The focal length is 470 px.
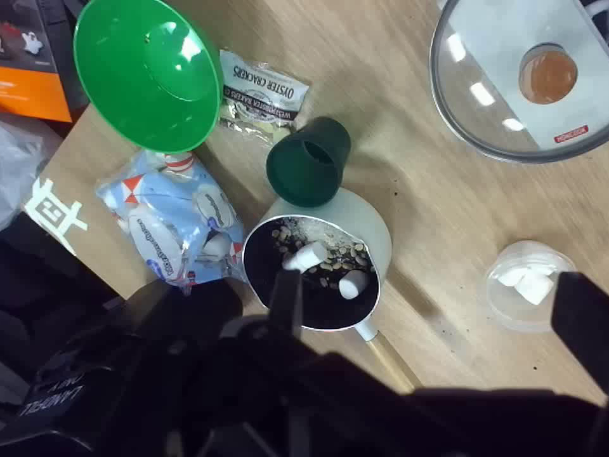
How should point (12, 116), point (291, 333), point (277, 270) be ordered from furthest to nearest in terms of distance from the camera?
point (12, 116) → point (277, 270) → point (291, 333)

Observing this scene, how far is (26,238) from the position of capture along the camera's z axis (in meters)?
1.240

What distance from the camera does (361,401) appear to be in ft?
0.274

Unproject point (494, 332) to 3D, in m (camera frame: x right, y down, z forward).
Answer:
(0.247, 0.136, 0.585)

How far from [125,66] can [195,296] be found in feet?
0.931

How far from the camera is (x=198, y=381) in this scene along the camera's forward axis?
0.106 meters

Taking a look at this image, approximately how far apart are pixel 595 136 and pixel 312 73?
0.270 meters

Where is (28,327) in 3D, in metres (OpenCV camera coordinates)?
(-0.649, 0.234, 1.164)

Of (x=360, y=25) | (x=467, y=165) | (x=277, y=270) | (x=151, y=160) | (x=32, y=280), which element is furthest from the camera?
(x=32, y=280)

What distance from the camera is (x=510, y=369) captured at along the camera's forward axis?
609mm

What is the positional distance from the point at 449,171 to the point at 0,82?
0.684 m

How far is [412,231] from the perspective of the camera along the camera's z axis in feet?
1.779

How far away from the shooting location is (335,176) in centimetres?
49.3

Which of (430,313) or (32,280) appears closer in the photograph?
(430,313)

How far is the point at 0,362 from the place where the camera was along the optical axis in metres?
1.233

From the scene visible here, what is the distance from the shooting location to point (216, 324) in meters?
0.602

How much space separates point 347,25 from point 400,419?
43.0 cm

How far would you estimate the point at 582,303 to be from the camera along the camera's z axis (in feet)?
0.445

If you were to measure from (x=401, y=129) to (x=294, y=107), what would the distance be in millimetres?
115

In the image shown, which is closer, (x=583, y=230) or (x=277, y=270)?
(x=583, y=230)

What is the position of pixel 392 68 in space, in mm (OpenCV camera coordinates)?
(86, -156, 450)

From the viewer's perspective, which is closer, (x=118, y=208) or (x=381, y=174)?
(x=381, y=174)

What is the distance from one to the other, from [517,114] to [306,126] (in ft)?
0.643
